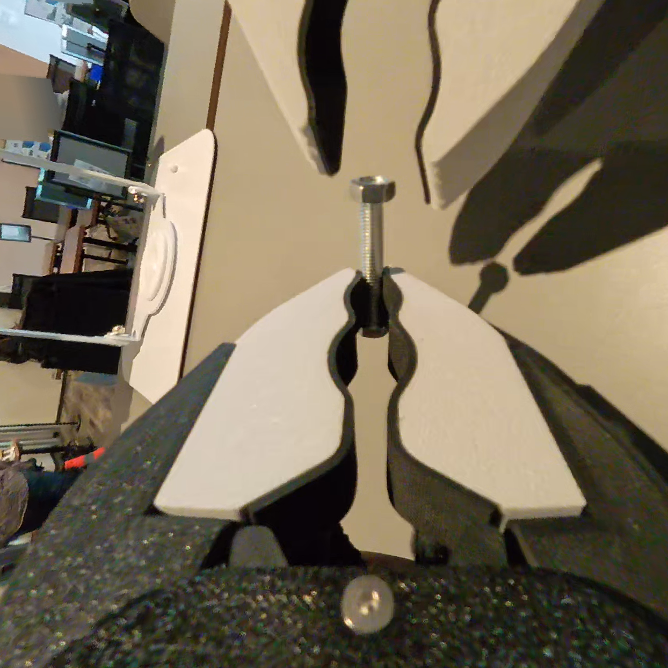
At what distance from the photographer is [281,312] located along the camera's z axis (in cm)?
10.8

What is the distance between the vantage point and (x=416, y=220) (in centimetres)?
16.4

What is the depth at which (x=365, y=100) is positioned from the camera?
0.20m

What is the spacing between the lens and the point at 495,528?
0.206ft

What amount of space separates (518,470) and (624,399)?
5.5cm

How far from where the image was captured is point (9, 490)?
2.69 metres

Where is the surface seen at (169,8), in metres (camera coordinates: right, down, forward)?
(-0.598, -1.216, 1.604)

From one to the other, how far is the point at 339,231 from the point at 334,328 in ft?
0.37

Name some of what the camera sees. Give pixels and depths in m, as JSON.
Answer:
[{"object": "silver bolt", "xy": [371, 237], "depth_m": 0.113}]

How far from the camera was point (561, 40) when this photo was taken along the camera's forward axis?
0.208ft

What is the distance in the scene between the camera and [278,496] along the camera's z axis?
6.8cm

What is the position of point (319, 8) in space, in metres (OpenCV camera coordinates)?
(-0.002, -0.063, 0.081)

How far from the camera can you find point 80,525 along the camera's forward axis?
6.6 cm

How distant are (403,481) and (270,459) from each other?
0.02m
